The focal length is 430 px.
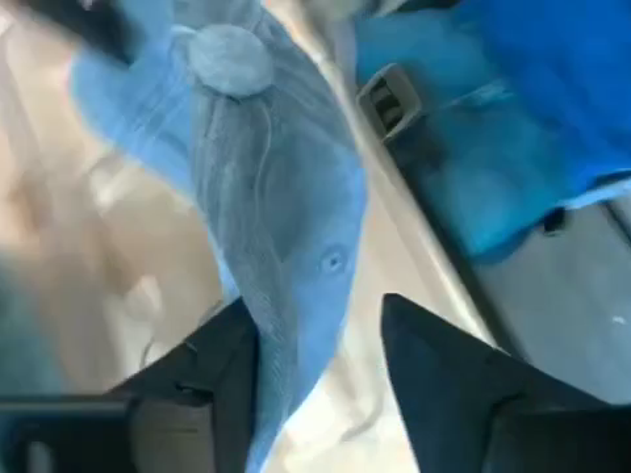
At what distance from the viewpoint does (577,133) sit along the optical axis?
64.4 centimetres

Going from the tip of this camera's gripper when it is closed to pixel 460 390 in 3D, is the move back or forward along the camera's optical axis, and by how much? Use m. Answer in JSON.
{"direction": "back", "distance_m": 0.040}

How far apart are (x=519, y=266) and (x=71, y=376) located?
4.819ft

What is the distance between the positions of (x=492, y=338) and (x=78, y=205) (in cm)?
30.7

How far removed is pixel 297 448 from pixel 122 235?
170 mm

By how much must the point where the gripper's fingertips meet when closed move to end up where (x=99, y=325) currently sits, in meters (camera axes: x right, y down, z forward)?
(-0.131, 0.032, 0.131)

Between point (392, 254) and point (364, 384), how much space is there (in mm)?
98

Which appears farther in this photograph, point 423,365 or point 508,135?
point 508,135

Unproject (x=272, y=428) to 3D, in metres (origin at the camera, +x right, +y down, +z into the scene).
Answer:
(-0.010, 0.042, 0.093)

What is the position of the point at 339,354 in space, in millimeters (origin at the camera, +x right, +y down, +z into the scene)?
(16, 78, 284)

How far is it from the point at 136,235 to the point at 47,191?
60mm

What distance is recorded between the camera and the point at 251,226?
96 mm

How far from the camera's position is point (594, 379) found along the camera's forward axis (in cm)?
139.2

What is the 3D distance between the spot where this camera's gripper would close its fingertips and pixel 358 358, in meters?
0.189

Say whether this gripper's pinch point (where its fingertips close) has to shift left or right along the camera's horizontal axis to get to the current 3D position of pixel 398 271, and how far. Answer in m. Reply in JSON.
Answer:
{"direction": "right", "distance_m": 0.057}

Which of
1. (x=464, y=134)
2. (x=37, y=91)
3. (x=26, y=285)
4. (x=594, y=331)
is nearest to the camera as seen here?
(x=26, y=285)

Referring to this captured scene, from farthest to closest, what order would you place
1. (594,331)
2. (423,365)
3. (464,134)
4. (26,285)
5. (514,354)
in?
1. (594,331)
2. (464,134)
3. (514,354)
4. (26,285)
5. (423,365)

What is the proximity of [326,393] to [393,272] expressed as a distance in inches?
3.98

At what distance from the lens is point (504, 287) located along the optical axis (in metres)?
1.393

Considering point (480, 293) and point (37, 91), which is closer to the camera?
point (37, 91)

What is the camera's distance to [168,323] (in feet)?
0.832

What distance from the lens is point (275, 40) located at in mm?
104

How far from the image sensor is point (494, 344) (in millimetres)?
327

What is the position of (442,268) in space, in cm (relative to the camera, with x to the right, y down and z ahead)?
(9.8, 2.5, 33.5)

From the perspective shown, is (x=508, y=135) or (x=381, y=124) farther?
(x=508, y=135)

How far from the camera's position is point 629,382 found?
1435mm

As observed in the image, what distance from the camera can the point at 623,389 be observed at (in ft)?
4.652
